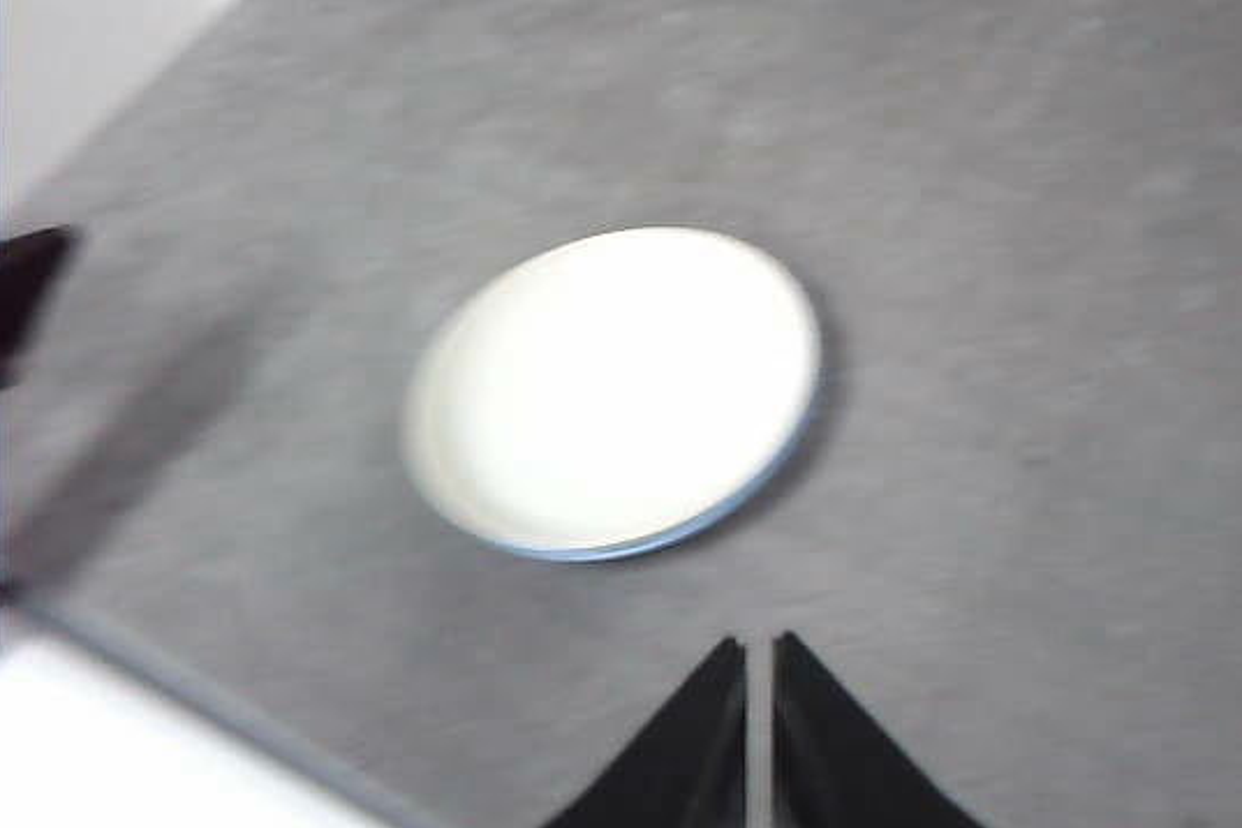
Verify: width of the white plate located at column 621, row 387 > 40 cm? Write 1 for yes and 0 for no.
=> 0
